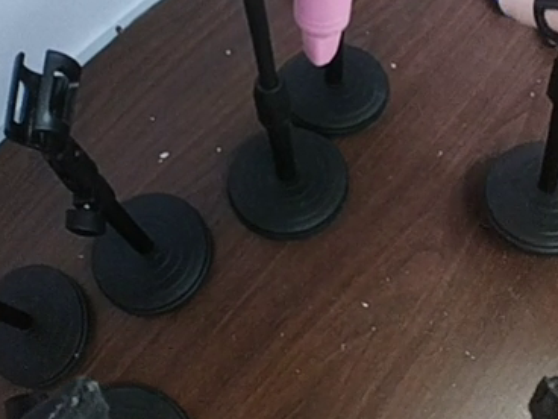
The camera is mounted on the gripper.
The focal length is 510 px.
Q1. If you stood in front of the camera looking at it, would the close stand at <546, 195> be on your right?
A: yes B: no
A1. B: no

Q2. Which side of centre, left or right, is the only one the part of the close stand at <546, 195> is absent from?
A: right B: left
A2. B: left

